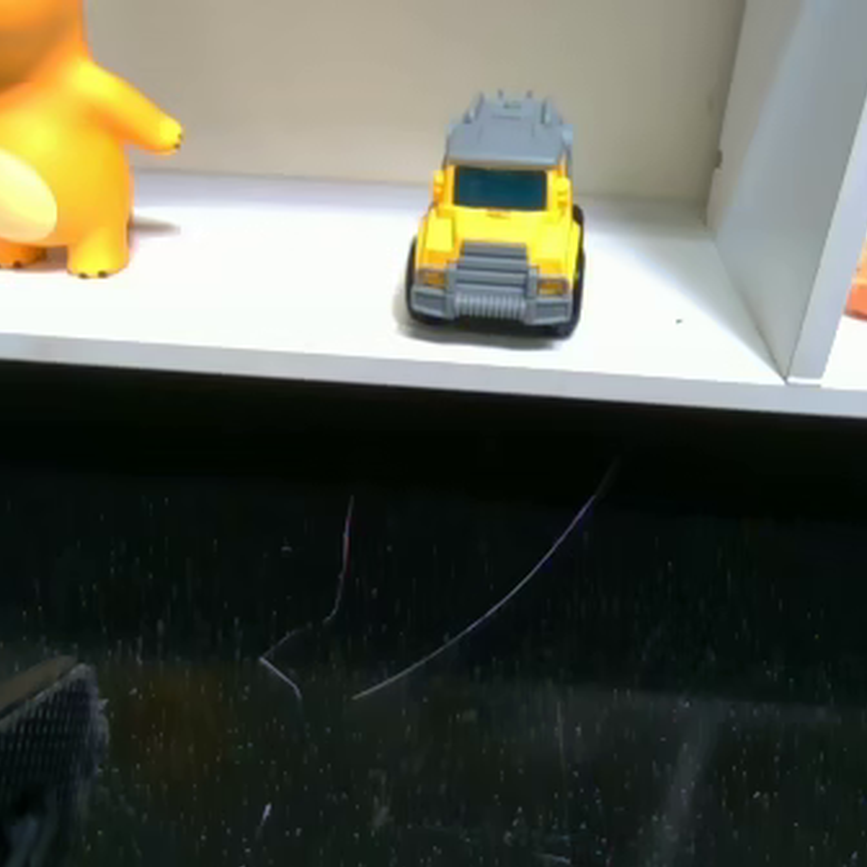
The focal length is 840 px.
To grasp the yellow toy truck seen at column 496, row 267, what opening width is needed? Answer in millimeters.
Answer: About 53 mm
